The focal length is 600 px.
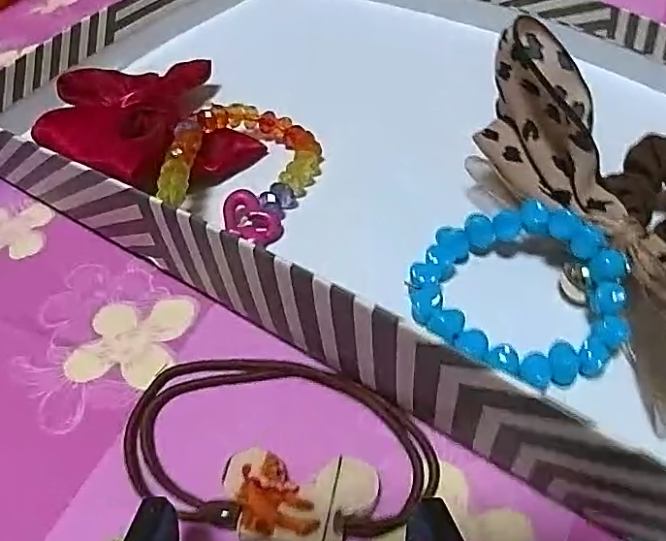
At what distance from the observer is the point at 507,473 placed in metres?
0.137

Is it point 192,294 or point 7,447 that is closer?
point 7,447

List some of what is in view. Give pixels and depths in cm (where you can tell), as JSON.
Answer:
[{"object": "striped box", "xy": [325, 296], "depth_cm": 13.3}, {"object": "blue bead bracelet", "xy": [519, 296]}, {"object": "leopard bow", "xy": [616, 218], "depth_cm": 16.6}, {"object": "brown hair tie", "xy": [286, 519]}, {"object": "amber bracelet", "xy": [247, 141]}, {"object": "red bow", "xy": [141, 121], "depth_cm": 21.2}]

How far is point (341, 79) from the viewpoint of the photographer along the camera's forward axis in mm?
268

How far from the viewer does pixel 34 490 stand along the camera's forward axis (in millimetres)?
138

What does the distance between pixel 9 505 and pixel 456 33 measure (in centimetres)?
29.4

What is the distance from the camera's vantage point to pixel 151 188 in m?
0.194

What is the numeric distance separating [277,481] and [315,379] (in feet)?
0.110

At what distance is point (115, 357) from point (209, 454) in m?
0.046

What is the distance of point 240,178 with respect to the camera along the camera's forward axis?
0.218 meters

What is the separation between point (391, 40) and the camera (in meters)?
0.296

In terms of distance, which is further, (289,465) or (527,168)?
(527,168)

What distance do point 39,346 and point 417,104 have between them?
0.583 feet

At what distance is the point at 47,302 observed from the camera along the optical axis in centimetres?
18.6

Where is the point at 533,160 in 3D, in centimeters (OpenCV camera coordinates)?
(6.4, -3.6, 18.2)

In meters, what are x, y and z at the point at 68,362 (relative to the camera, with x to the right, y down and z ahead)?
(-0.080, 0.026, 0.168)

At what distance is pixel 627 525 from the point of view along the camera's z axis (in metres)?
0.115

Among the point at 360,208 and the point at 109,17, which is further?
the point at 109,17
